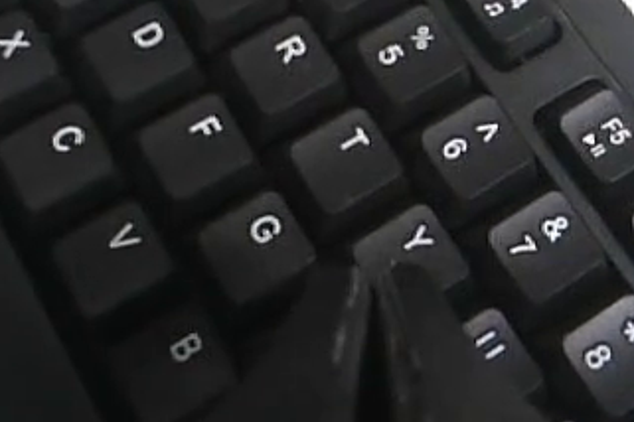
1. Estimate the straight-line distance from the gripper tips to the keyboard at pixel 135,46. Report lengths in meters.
~0.070 m
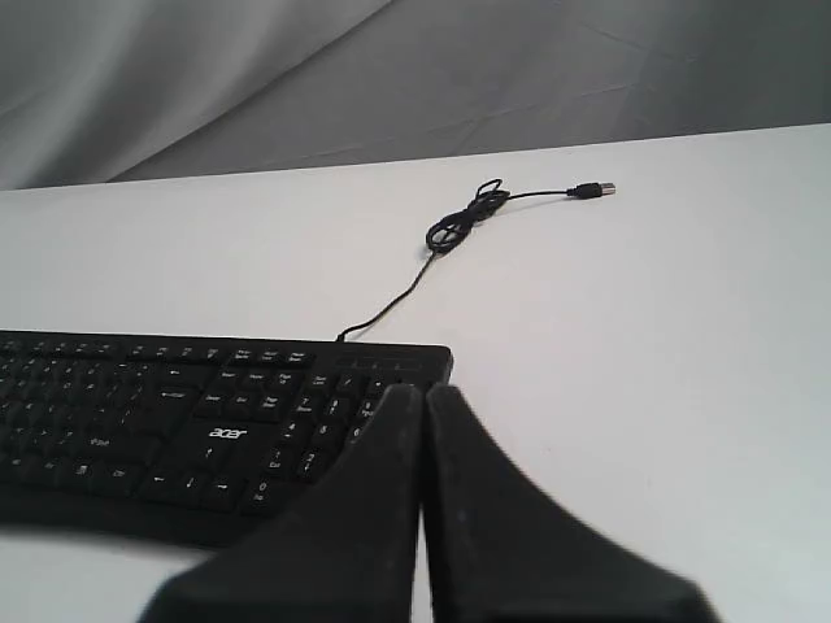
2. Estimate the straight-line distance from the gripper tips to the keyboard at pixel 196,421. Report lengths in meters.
~0.285 m
